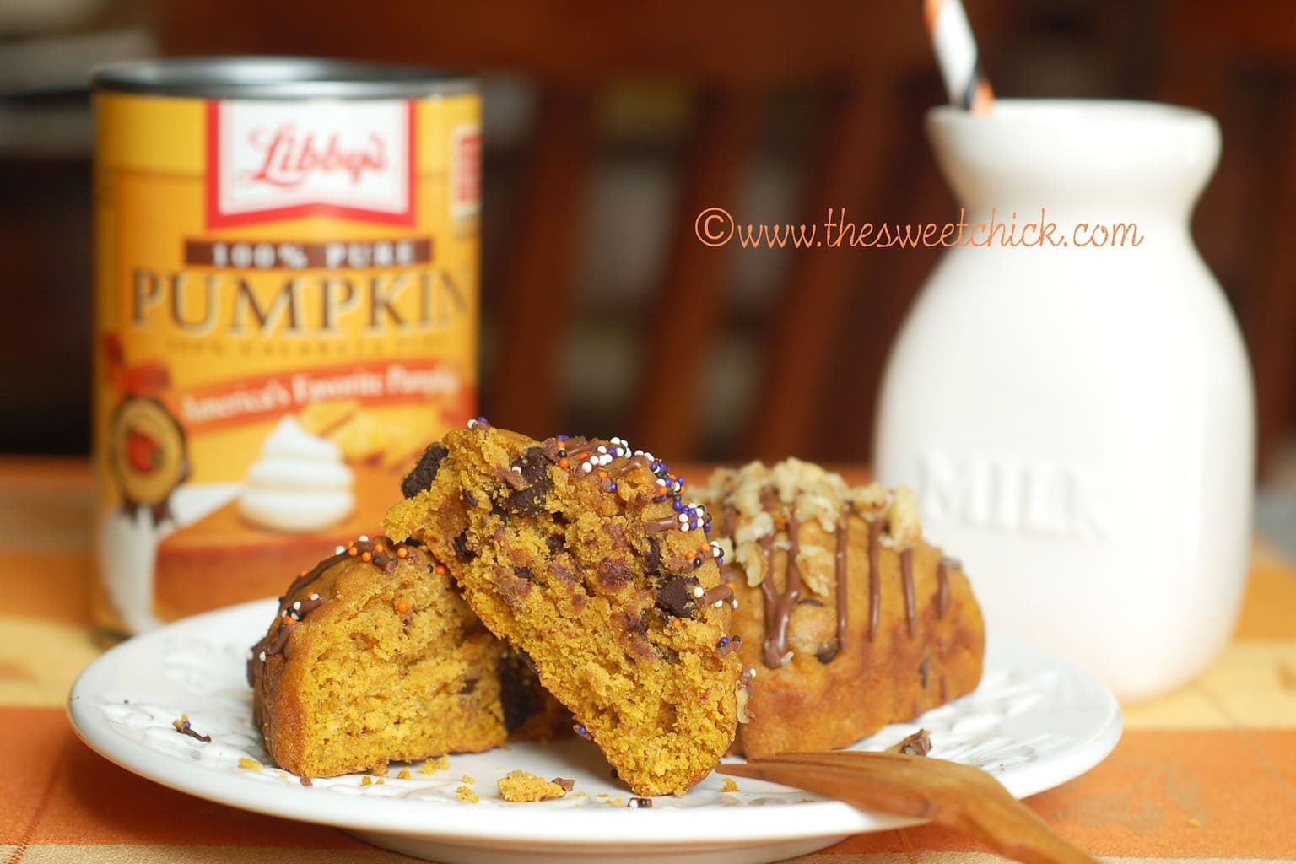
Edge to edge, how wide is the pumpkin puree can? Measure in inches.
3.0 inches
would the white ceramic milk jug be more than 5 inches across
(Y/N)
N
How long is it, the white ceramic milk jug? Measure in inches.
4.6 inches
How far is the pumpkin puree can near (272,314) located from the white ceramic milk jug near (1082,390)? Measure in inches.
6.2 inches
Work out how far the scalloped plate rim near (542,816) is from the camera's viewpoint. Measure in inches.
14.4 inches
